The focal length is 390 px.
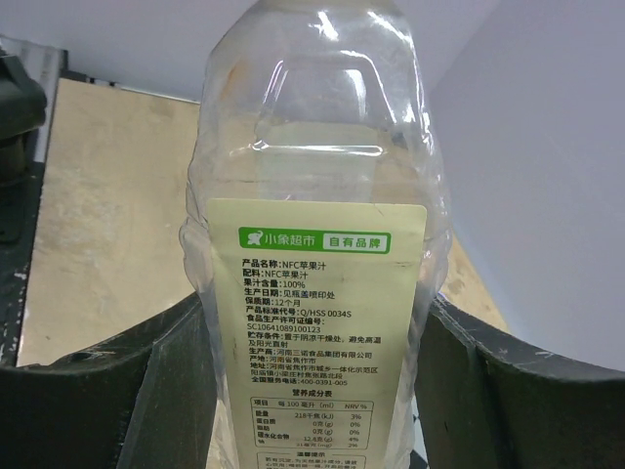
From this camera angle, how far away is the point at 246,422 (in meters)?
0.117

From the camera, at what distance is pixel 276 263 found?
0.302 feet

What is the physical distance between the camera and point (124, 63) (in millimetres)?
657

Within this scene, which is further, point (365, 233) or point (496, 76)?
point (496, 76)

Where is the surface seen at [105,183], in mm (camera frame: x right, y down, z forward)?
(-286, -76, 509)

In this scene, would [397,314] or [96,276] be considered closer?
[397,314]

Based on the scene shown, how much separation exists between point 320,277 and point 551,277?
68.8cm

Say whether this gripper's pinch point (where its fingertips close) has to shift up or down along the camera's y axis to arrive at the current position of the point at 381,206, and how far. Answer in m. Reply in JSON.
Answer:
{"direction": "up", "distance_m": 0.025}

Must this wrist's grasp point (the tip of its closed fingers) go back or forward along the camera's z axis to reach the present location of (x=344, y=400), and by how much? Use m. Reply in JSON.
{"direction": "back", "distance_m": 0.037}

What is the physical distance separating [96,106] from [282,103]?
61.8 cm

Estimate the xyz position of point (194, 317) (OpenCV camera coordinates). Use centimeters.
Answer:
(-3.4, 2.1, 10.4)

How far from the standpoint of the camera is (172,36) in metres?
0.645

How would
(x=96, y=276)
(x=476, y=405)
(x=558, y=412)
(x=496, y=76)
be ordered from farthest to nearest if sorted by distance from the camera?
(x=496, y=76)
(x=96, y=276)
(x=476, y=405)
(x=558, y=412)

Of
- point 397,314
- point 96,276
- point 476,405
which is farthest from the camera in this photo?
point 96,276

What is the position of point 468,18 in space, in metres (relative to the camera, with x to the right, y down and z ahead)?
(0.303, -0.456, 0.779)

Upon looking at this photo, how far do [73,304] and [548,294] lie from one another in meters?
0.702

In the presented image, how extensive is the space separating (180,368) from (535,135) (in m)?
0.764

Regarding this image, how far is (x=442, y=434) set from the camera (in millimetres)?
97

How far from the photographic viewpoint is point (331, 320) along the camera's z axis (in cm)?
10.0

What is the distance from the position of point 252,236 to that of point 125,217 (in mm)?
465

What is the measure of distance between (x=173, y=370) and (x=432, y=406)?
69 millimetres

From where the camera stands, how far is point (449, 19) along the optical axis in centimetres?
77.0

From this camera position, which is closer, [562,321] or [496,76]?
[562,321]

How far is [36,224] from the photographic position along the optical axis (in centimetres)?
43.4

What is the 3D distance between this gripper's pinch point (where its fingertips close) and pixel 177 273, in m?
0.367

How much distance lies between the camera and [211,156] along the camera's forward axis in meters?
0.095

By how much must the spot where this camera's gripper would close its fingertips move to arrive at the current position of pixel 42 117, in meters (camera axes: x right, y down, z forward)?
(-0.288, -0.146, 0.245)
